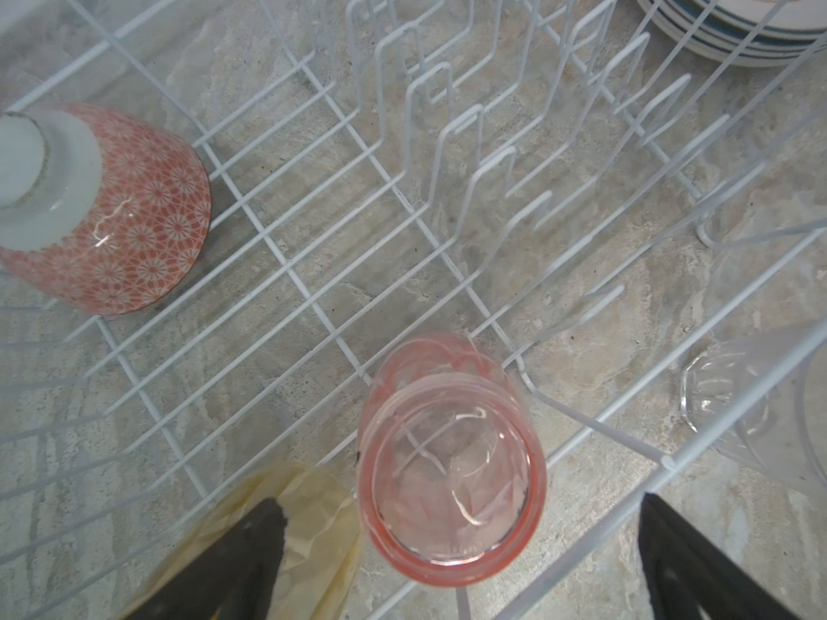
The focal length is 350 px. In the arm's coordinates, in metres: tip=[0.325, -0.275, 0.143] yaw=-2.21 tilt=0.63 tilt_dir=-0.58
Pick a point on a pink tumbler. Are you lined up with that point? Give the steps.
Pink tumbler: pixel (449, 457)
Going straight down, the gripper lands at: (453, 495)
Offset right in the image ≈ -0.001 m
Offset up in the image ≈ 0.012 m
Image right, in the arm's axes = (cos(yaw), sin(yaw)) = (cos(-2.21), sin(-2.21)) = (-0.597, -0.803)
Image up, in the arm's axes = (-sin(yaw), cos(yaw)) = (0.803, -0.597)
Move = offset right × image right + offset up × image up = -0.001 × (-0.597, -0.803) + 0.012 × (0.803, -0.597) = (0.010, -0.006) m
Goal = tip + move = (0.325, -0.275) + (0.010, -0.006) = (0.335, -0.281) m
Length of the move = √(0.010² + (-0.006)²) = 0.012 m
Lined up (within 0.02 m)? 0.012 < 0.02, so yes
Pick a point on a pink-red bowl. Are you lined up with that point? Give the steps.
Pink-red bowl: pixel (88, 214)
Going straight down, the gripper lands at: (453, 495)
Offset right in the image ≈ -0.181 m
Offset up in the image ≈ 0.111 m
Image right, in the arm's axes = (cos(yaw), sin(yaw)) = (cos(-2.21), sin(-2.21)) = (-0.597, -0.803)
Image up, in the arm's axes = (-sin(yaw), cos(yaw)) = (0.803, -0.597)
Move = offset right × image right + offset up × image up = -0.181 × (-0.597, -0.803) + 0.111 × (0.803, -0.597) = (0.197, 0.079) m
Goal = tip + move = (0.325, -0.275) + (0.197, 0.079) = (0.522, -0.196) m
Length of the move = √(0.197² + 0.079²) = 0.212 m
Lined up (within 0.02 m)? 0.212 ≥ 0.02, so no
